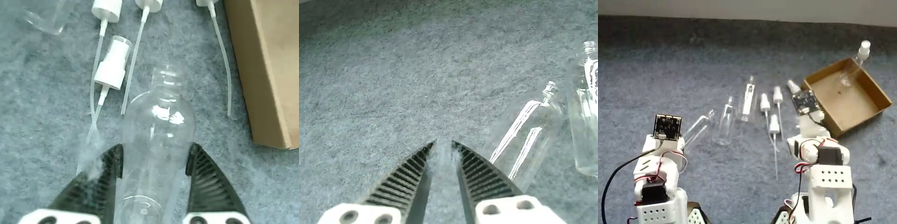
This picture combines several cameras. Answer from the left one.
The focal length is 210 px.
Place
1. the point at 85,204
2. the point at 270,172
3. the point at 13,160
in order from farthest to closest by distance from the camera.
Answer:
1. the point at 270,172
2. the point at 13,160
3. the point at 85,204

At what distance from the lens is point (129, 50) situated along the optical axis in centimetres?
18.3

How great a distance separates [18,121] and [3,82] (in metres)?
0.034

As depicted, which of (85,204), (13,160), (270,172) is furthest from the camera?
(270,172)

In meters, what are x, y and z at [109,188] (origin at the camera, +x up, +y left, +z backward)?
(-0.032, 0.019, -0.089)

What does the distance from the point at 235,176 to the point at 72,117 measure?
6.12 inches

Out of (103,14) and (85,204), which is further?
(103,14)

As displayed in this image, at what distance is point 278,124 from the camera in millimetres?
159

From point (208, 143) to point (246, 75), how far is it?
0.069m

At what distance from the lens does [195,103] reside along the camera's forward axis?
193mm

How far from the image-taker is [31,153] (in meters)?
0.173

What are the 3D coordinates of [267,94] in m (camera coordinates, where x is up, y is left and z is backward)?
(0.014, -0.087, -0.164)

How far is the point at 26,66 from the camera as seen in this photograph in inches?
6.96

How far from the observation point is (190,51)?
0.641 feet

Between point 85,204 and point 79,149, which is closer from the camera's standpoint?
point 85,204

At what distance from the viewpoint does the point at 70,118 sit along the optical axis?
0.589 feet

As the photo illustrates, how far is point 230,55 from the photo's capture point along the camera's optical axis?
0.658ft

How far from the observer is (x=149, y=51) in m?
0.190

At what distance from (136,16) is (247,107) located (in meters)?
0.130

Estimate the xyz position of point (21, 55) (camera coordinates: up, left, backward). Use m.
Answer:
(0.047, 0.112, -0.176)

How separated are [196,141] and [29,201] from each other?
14.9cm

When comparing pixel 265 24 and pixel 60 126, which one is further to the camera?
pixel 265 24
